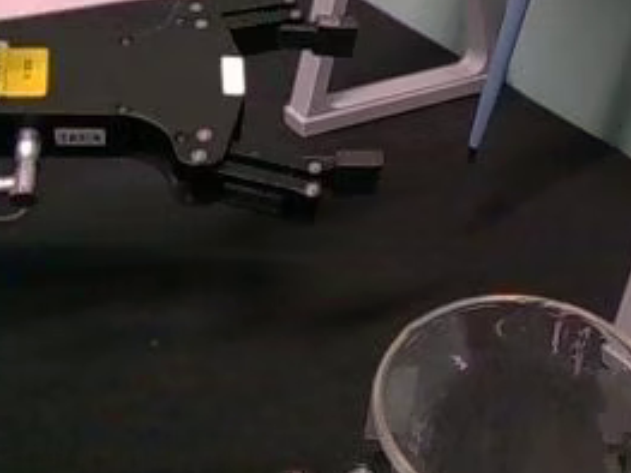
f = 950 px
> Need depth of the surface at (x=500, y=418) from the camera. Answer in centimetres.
16.5
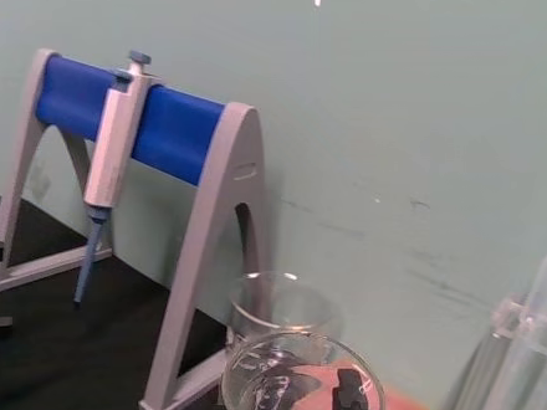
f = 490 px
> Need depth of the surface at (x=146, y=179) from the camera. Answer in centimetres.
61.4
